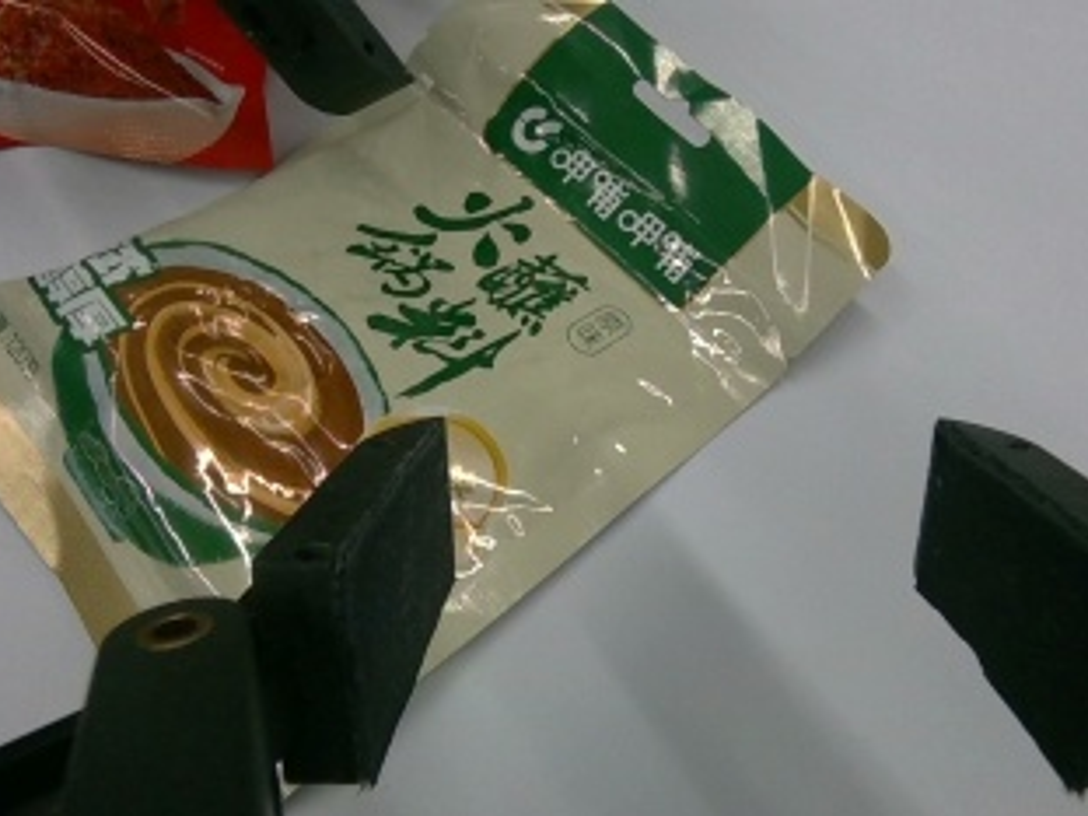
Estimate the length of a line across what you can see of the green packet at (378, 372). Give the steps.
Physical span ≈ 17.5 cm
Edge pixels: (48, 562), (779, 142)
Span in pixels = √((779 − 48)² + (562 − 142)²) = 843 px
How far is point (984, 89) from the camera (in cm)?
24.5
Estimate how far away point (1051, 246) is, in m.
0.210
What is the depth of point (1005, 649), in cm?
8.2
